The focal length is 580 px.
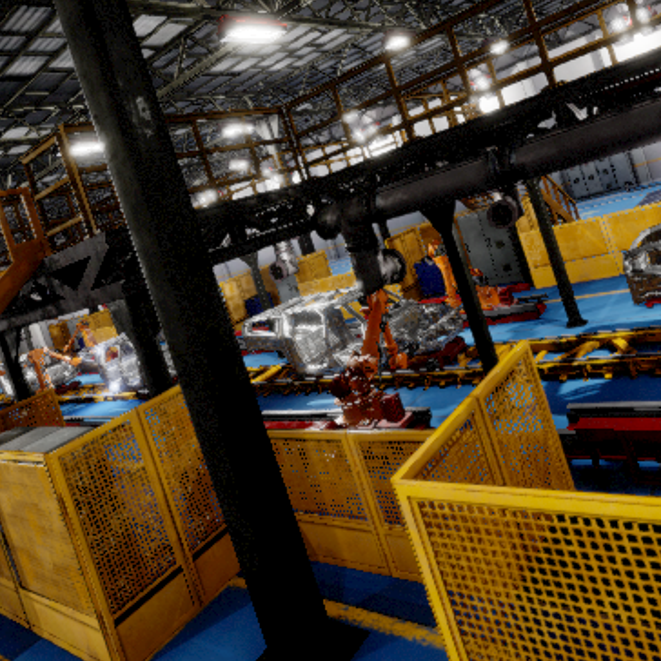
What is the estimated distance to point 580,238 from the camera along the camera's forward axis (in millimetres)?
14657

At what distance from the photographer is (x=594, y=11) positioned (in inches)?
377

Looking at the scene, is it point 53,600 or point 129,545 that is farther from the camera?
point 53,600

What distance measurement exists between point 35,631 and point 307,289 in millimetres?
14324

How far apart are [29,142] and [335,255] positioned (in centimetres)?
2814

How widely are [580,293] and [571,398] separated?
596 centimetres

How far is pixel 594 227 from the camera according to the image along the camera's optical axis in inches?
566

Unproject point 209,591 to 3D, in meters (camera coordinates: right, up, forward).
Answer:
(-1.36, -2.78, 6.85)

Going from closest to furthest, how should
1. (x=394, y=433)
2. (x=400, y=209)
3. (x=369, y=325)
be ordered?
(x=394, y=433), (x=400, y=209), (x=369, y=325)

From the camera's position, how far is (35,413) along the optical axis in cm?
938

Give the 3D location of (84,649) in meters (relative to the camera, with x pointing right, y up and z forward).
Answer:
(-2.56, -3.20, 6.41)

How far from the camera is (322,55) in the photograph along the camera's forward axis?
20.0 meters

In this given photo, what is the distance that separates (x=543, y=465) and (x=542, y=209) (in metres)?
7.68

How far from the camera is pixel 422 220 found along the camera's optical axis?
1460 inches

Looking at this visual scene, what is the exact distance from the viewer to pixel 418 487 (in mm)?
2949

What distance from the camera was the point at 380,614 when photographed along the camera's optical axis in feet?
19.1

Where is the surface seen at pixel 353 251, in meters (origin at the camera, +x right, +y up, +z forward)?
(0.32, 1.25, 8.73)

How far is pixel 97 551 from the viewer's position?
19.3ft

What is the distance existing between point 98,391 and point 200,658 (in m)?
15.6

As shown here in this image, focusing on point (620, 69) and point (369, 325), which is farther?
point (369, 325)

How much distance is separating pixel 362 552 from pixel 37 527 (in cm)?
339

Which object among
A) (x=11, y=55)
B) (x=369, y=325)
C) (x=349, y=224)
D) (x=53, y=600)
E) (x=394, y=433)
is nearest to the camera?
(x=394, y=433)

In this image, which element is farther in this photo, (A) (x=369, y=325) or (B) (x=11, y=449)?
(A) (x=369, y=325)
